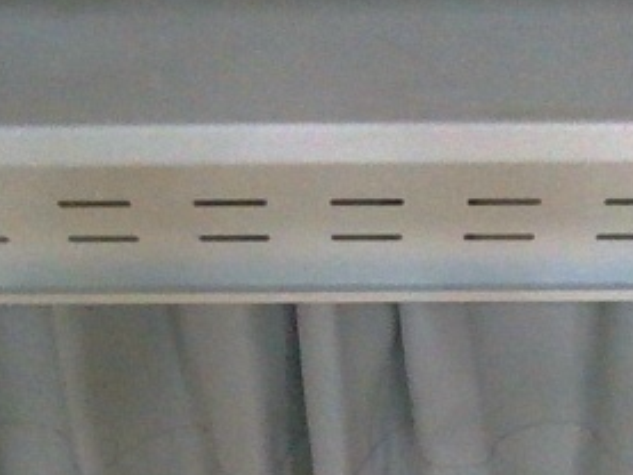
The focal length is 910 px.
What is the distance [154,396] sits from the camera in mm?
757

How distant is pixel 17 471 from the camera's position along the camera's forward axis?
77.6cm

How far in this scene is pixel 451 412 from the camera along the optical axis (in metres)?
0.720

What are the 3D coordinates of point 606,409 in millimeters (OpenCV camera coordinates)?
(237, 142, 735)

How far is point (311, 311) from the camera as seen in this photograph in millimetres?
638

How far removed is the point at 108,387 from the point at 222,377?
0.095 metres

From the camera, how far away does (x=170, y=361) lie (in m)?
0.751

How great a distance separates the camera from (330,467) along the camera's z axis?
0.698 m

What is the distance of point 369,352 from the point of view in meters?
0.687

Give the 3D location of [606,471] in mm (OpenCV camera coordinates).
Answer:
(225, 182, 692)

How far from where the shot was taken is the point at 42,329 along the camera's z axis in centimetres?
71.5

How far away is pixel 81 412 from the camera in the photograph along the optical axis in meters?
0.720

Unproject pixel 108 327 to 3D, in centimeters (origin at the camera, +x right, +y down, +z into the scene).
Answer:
(-16.3, 7.2, 71.4)
